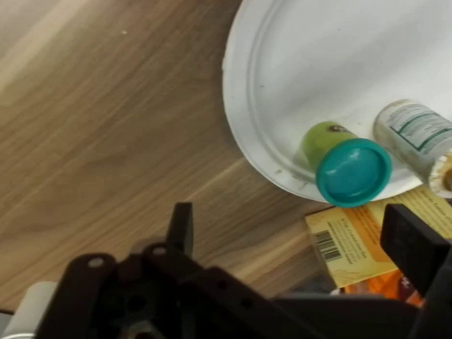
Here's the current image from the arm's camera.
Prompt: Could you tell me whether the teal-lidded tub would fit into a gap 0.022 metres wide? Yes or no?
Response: no

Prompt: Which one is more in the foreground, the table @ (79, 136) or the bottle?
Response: the bottle

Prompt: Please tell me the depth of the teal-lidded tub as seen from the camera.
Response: 0.236 metres

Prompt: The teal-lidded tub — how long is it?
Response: 0.068 metres

